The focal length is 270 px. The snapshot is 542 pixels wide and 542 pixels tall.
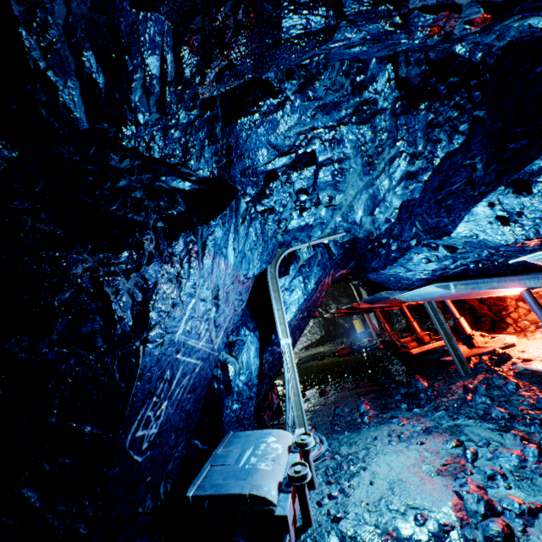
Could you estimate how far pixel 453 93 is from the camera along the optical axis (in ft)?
9.86

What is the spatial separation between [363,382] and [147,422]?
6.85 meters

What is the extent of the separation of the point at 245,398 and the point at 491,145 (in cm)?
473

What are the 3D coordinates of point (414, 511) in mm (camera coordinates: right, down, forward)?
(1547, 2596, 2920)

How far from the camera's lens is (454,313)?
7699mm

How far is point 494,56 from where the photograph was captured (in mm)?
2676

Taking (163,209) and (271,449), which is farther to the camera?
(271,449)

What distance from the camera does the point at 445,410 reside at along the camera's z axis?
479cm

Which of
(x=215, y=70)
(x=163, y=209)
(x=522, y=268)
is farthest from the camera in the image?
(x=522, y=268)

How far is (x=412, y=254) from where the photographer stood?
4.37 metres

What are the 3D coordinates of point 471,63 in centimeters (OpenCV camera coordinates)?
(206, -214, 279)

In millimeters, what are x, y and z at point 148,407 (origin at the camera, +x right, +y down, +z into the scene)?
(-1344, 1502, 2977)

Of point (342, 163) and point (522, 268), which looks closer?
point (342, 163)

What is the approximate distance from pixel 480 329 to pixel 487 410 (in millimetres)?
6918

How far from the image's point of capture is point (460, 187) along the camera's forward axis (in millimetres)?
3230

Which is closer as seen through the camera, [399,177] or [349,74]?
[349,74]

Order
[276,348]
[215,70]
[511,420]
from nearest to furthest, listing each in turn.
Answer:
[215,70], [511,420], [276,348]

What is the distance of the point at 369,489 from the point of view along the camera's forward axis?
3.41 metres

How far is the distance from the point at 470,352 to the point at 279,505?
652 cm

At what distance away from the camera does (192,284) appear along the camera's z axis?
3125mm

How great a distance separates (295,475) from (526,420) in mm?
3478

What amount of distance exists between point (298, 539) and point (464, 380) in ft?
15.2

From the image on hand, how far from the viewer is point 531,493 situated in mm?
2762
